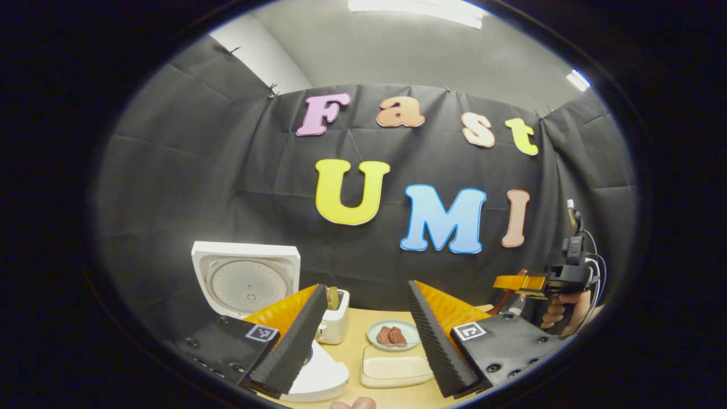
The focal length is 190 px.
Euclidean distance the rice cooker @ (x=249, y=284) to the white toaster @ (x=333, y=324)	30.0 centimetres.
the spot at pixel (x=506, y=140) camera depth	66.9 centimetres.
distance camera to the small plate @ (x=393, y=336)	50.8 centimetres.
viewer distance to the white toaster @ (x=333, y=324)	45.8 centimetres.
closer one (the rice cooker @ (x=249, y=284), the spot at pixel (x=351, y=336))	The rice cooker @ (x=249, y=284).
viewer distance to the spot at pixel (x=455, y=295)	69.3 centimetres.
